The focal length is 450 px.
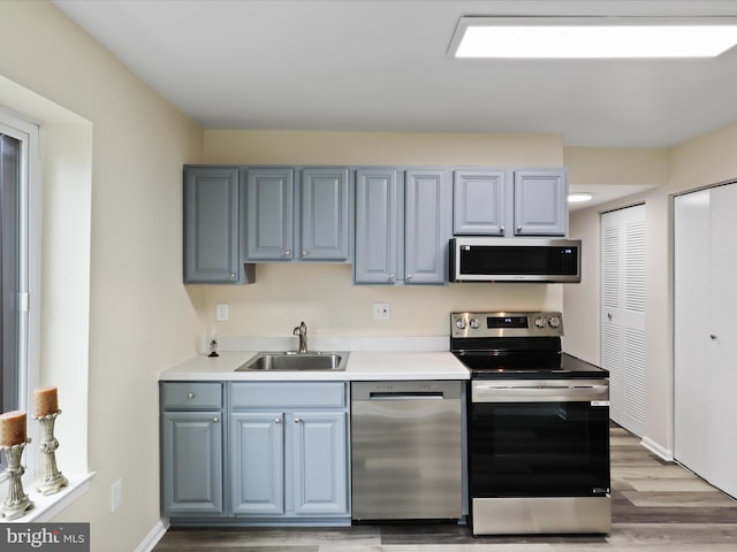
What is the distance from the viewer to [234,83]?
2311 millimetres

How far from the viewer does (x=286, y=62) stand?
2070mm

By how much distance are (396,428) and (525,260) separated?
1284 millimetres

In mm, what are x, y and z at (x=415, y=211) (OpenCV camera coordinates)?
(297, -414, 2855)

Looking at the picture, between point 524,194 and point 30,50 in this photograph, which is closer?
point 30,50

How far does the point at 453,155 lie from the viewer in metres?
3.12

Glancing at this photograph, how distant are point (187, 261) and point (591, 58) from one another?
2429 millimetres

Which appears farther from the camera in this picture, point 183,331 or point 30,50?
point 183,331

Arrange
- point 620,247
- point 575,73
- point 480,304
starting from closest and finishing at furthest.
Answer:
point 575,73 → point 480,304 → point 620,247

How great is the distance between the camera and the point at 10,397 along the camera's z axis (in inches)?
67.0

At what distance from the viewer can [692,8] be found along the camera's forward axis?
1.62 metres

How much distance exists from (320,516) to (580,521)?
1.44 m

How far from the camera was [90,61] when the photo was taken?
72.9 inches

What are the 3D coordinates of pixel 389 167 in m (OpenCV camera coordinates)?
(0.13, -0.69, 2.83)

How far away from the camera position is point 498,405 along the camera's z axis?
2.47 meters

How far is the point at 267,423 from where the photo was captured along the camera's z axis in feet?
8.15

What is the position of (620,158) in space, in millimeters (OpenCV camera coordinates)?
(1958, -919, 3494)

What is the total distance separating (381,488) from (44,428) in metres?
1.65

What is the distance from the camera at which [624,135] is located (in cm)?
316

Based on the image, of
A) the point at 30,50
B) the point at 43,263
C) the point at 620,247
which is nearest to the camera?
the point at 30,50

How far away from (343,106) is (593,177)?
209cm

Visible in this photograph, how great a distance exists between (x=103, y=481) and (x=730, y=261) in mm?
3750

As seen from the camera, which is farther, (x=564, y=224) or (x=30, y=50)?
(x=564, y=224)
